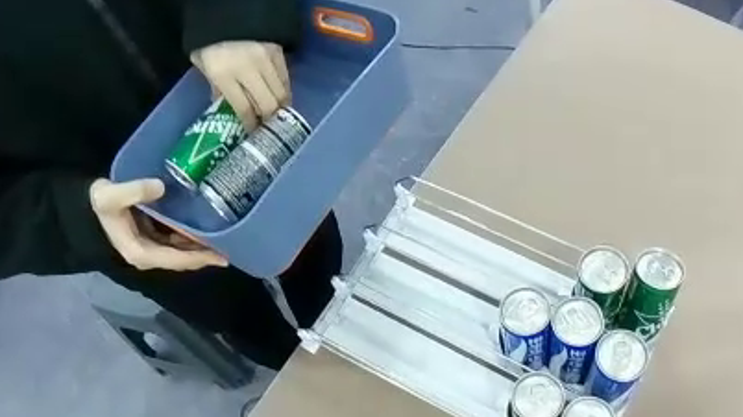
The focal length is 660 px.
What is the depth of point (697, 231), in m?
0.797
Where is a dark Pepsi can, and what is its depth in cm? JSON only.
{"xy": [621, 353], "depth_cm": 61.0}
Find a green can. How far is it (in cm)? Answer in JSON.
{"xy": [658, 272], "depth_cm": 63.1}
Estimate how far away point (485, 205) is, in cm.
85.5
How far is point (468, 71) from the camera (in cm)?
212.9
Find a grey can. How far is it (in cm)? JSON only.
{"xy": [540, 399], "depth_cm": 62.5}
